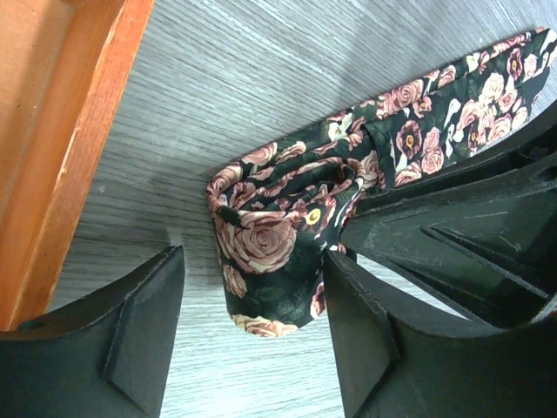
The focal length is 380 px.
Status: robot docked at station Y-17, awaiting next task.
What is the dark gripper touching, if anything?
A floral-patterned cloth
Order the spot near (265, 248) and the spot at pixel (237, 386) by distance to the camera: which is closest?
The spot near (265, 248)
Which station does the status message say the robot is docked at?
Y-17
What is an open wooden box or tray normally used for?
Holding or storing things
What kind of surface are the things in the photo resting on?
They are on a grey surface with a wood-grain look.
